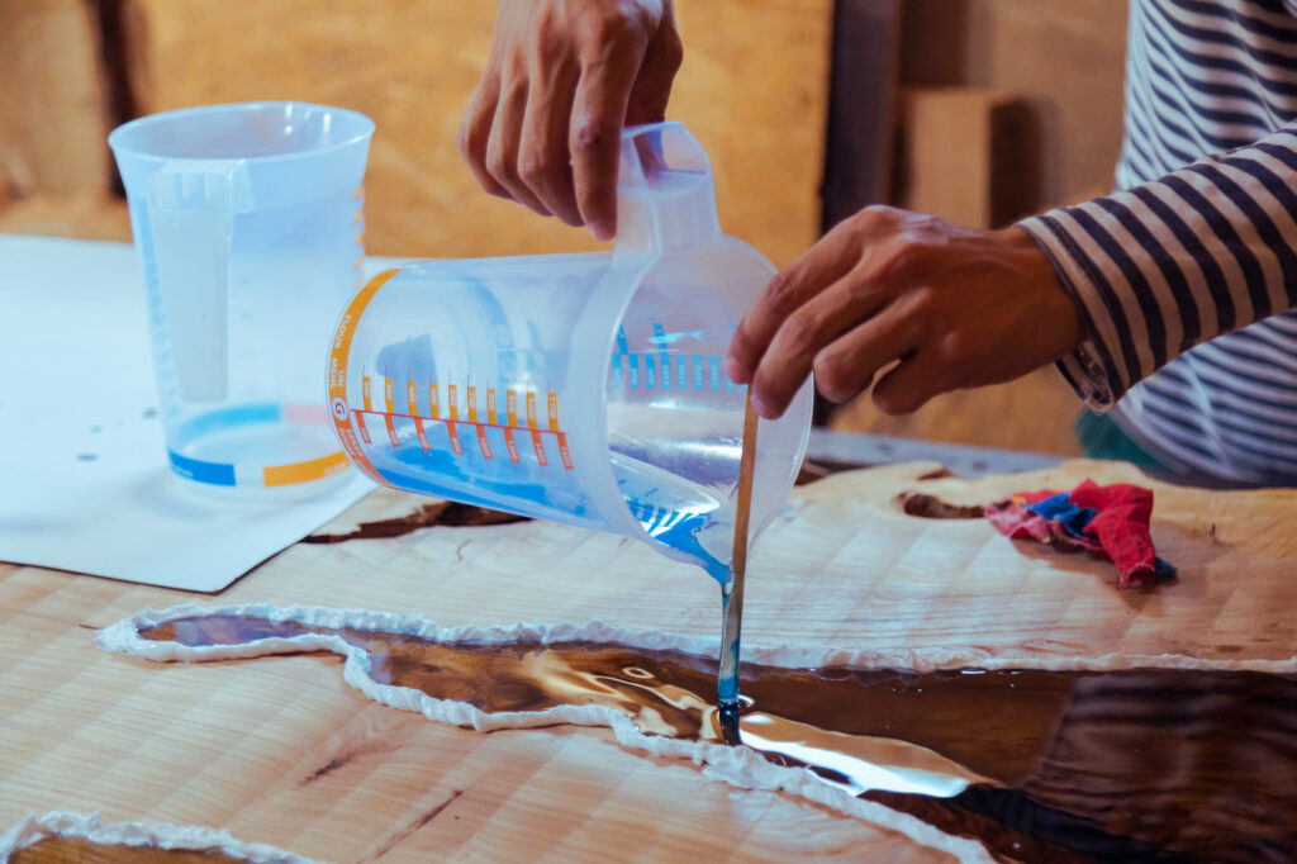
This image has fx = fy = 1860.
Can you estimate how wide the pitcher handle @ x=196, y=266 actually is in m? Answer in a sentence. From the image, the width of the pitcher handle @ x=196, y=266 is estimated at 0.041 m.
Given the pitcher handle @ x=196, y=266 and the wooden stir stick, return the one closer to the camera. Answer in a sentence. Weighing the pitcher handle @ x=196, y=266 against the wooden stir stick for camera distance, the nearer is the wooden stir stick.
The pitcher handle @ x=196, y=266, length end to end in m? Answer in a sentence. The real-world length of the pitcher handle @ x=196, y=266 comes to approximately 0.138 m.
